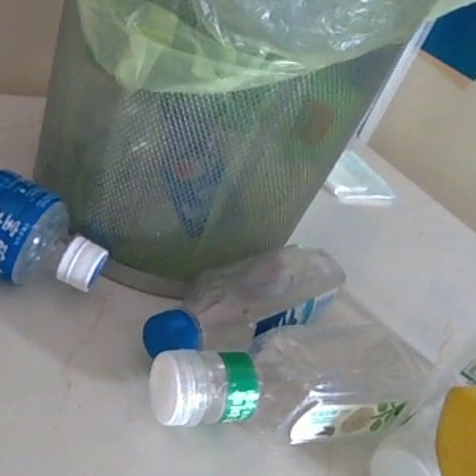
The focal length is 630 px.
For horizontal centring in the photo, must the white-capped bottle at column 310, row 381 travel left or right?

left

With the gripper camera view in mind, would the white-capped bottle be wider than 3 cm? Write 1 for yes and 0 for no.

1

